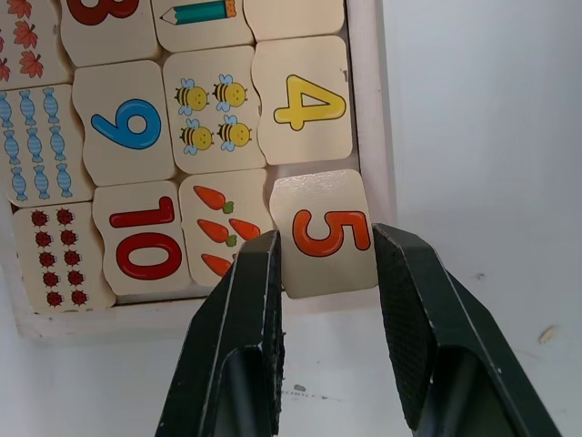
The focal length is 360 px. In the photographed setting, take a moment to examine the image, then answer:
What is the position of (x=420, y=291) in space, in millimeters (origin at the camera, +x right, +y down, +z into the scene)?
(26, 14, 68)

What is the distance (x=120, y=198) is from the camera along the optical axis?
11.1 centimetres

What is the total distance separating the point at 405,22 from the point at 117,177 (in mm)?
98

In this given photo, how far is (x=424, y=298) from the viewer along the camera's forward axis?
0.066m

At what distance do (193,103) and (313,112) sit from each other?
0.036 metres

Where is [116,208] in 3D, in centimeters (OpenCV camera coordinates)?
(-5.5, -0.3, 11.2)

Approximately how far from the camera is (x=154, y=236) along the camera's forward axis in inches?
4.44

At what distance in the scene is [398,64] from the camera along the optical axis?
0.336 feet

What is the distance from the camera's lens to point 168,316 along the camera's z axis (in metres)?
0.121

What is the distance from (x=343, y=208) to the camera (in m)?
0.099

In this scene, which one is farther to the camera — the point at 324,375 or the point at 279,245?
the point at 324,375

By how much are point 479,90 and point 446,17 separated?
0.023 m

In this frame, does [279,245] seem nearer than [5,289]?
Yes

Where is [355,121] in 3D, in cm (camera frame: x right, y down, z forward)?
(2.0, -2.9, 10.7)

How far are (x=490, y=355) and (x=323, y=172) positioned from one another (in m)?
0.061

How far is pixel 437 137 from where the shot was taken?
107mm

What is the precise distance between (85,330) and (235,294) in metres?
0.085

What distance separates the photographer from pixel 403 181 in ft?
0.357

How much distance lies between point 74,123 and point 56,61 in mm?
19

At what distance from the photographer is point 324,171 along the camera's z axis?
0.354 ft
